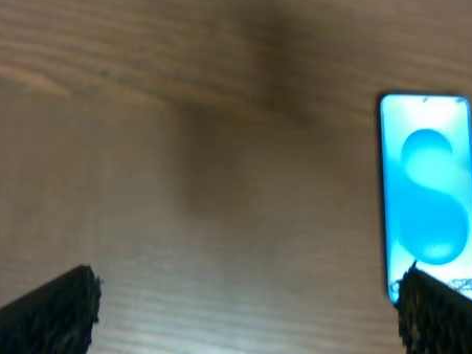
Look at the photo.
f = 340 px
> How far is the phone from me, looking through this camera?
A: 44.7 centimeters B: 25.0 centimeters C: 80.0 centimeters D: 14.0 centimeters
B
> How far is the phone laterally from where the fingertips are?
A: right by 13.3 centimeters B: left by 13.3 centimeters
A
